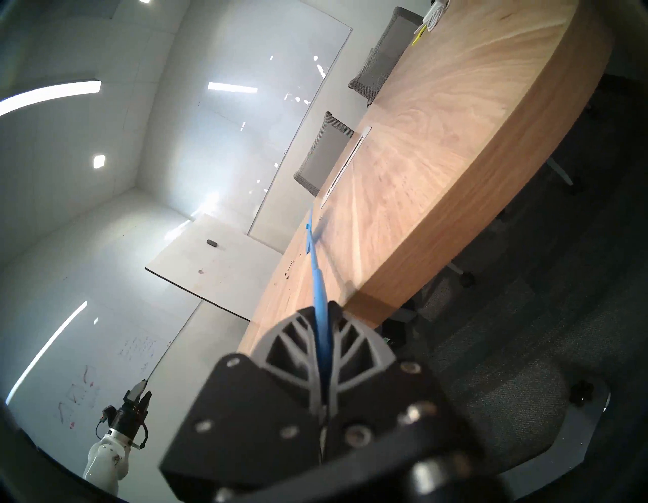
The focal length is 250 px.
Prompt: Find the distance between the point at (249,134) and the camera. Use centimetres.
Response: Maybe 290.9 centimetres.

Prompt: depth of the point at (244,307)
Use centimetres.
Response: Roughly 250.7 centimetres.

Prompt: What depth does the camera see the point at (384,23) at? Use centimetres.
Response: Maybe 217.4 centimetres.

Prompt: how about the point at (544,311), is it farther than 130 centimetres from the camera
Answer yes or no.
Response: No

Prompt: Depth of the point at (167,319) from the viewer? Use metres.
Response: It's roughly 2.241 metres from the lens.

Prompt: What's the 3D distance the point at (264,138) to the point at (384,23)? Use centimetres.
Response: 180.4 centimetres or so.

